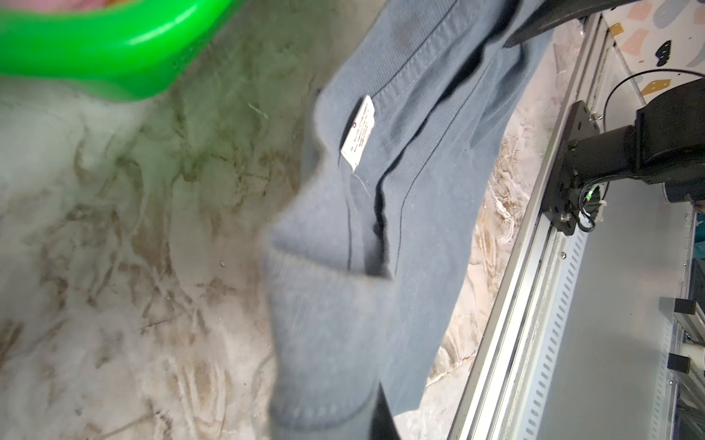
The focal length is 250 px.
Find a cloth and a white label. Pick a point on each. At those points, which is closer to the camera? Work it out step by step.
Cloth: pixel (381, 191), depth ~ 17.7 cm
White label: pixel (358, 131), depth ~ 12.0 cm
Comparison: 12.0 < 17.7
Closer to the camera: white label
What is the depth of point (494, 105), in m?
0.21
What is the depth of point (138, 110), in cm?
15.2
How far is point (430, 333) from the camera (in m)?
0.22
